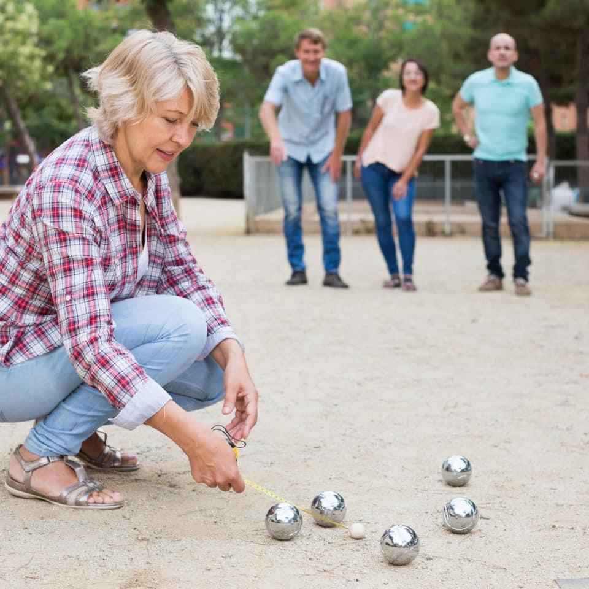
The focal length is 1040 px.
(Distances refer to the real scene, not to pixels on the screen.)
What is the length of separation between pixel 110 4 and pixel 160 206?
119 feet

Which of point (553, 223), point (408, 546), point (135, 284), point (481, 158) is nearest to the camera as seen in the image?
point (408, 546)

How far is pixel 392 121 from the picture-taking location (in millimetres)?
8367

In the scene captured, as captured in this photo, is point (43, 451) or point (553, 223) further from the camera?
point (553, 223)

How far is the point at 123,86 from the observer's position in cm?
285

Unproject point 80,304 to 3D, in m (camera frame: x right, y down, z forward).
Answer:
(-0.58, 0.03, 2.83)

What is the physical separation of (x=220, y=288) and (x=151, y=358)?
5.62 metres

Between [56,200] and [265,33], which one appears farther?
[265,33]

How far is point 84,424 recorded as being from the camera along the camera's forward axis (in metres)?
3.13

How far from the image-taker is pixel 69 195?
2889 mm

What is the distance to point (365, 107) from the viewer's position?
1495 inches

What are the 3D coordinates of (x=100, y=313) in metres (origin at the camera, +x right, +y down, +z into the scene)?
(-0.53, 0.05, 2.84)

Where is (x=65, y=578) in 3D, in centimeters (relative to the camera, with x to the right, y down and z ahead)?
(-58, 72, 264)

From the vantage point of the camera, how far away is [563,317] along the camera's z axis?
7.09 meters

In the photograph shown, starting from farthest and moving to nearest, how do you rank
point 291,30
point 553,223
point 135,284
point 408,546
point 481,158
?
point 291,30
point 553,223
point 481,158
point 135,284
point 408,546

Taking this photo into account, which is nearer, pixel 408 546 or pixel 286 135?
pixel 408 546

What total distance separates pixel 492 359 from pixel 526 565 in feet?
9.61

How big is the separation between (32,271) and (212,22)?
1392 inches

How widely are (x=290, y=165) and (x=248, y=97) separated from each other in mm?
28573

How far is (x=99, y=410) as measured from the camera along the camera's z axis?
10.1ft

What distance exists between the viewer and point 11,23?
30.5 meters

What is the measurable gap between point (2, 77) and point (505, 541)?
99.3 feet

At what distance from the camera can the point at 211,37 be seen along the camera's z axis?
37094mm
